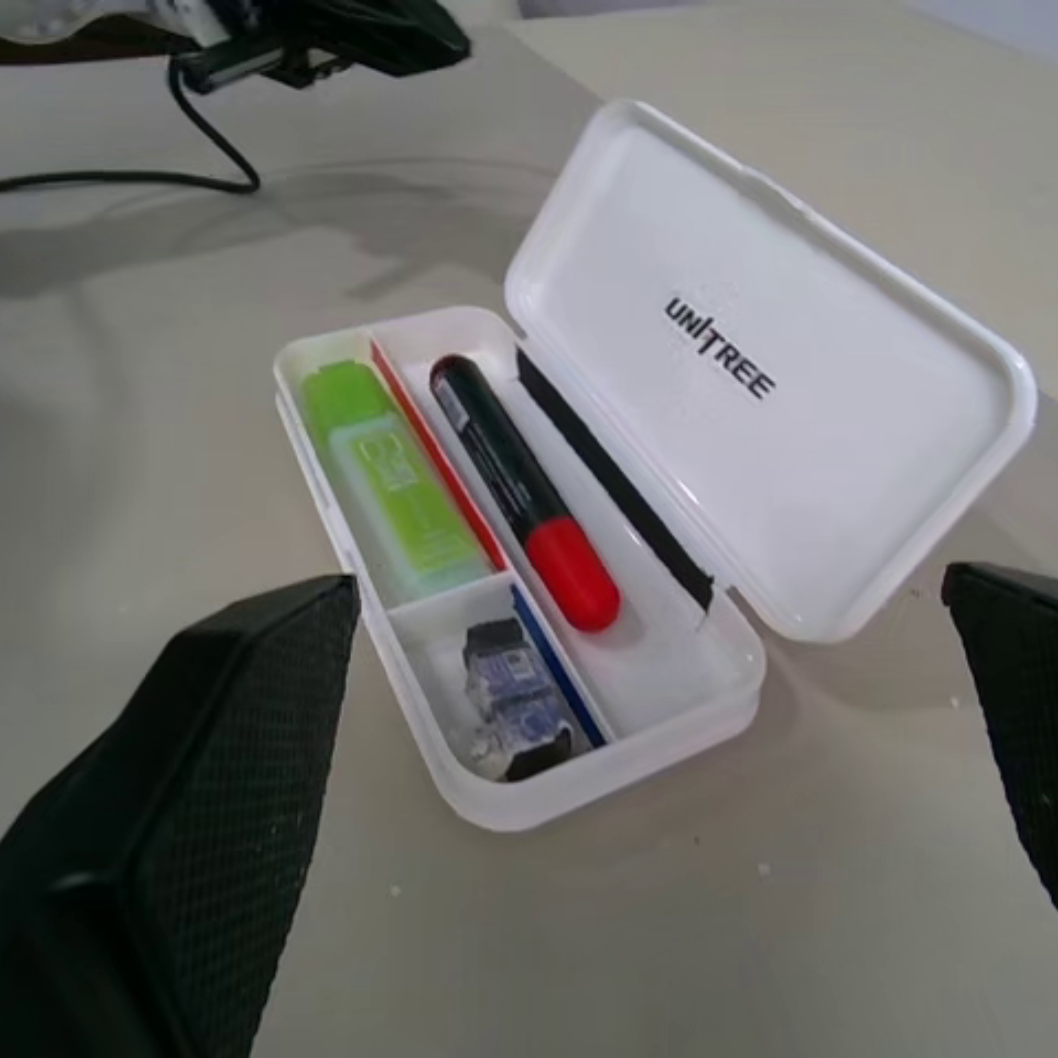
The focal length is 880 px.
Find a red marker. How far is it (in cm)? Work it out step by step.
Position in the image: (560, 552)
Endpoints: (500, 507), (547, 479)
Apparent size = √((547 - 500)² + (507 - 479)²) = 55 px
Actual size ≈ 1.7 cm
Distance from the camera = focal length · actual size / apparent size = 880 · 1.7 / 55 = 27.2 cm
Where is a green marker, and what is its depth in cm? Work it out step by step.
Position in the image: (400, 501)
Endpoints: (341, 499), (427, 460)
Apparent size = √((427 - 341)² + (499 - 460)²) = 94 px
Actual size ≈ 2.9 cm
Distance from the camera = focal length · actual size / apparent size = 880 · 2.9 / 94 = 27.1 cm
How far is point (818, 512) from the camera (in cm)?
21.9
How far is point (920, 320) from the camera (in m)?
0.202
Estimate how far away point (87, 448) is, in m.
0.304
